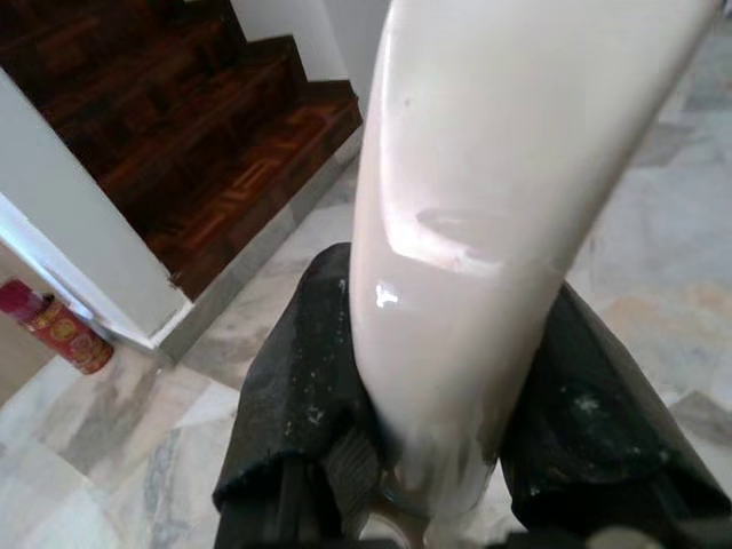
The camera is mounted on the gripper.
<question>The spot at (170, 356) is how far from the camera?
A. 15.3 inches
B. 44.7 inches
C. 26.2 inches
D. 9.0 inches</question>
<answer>B</answer>
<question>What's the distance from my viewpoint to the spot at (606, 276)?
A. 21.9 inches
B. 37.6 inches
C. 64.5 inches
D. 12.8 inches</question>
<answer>B</answer>
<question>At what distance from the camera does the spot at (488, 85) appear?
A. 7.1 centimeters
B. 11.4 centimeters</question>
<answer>A</answer>
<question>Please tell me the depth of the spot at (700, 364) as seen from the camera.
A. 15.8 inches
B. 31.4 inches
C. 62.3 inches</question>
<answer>B</answer>
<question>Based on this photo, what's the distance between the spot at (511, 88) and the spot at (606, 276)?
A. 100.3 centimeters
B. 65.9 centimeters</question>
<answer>A</answer>
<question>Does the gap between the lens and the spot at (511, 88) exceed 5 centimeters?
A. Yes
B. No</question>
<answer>A</answer>
